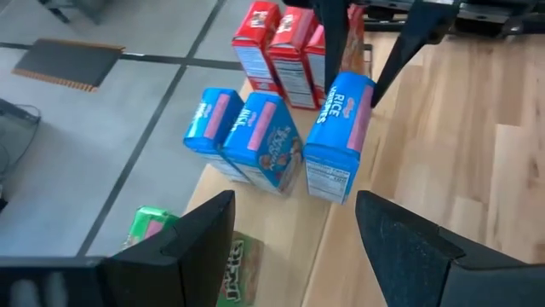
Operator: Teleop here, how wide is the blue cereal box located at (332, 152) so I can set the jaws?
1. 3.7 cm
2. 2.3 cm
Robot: 1.
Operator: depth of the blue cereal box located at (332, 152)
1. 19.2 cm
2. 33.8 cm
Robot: 1.
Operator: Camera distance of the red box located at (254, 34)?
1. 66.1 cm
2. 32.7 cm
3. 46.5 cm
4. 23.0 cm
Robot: 2.
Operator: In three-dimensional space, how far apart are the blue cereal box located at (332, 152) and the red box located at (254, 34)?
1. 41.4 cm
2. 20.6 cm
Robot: 2.
